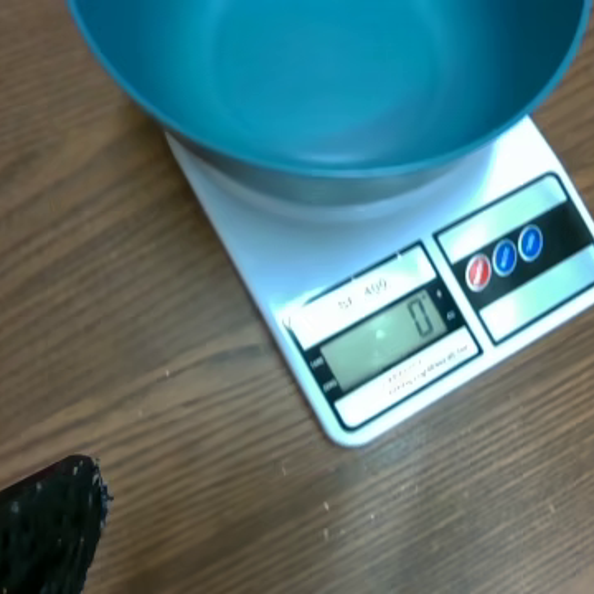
the blue bowl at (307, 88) horizontal offset from tool tip = 2.4 cm to the left
the white scale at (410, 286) sideways correction = 1.9 cm to the right
